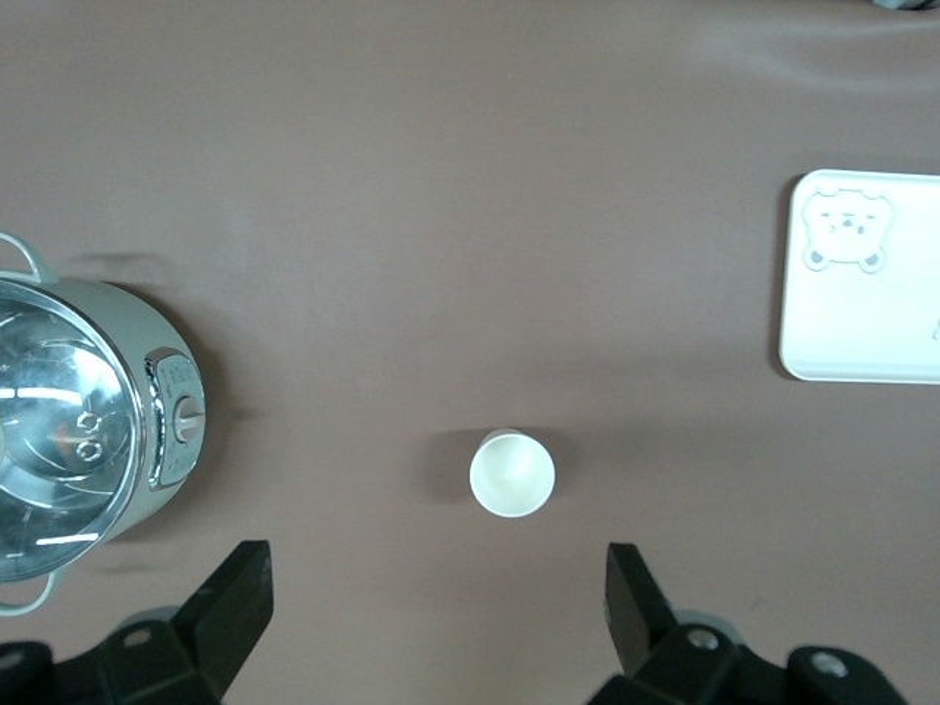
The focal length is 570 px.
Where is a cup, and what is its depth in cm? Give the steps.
Location: (510, 469)
Edges: (475, 457), (550, 494)
Apparent span = sqrt((550 - 475)^2 + (494 - 457)^2) = 84 px
True span ≈ 7.6 cm
Depth = focal length * true span / apparent span = 570 * 7.6 / 84 = 51.6 cm
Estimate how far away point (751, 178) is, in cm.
59.5
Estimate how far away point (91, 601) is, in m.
0.584
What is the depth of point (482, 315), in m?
0.588
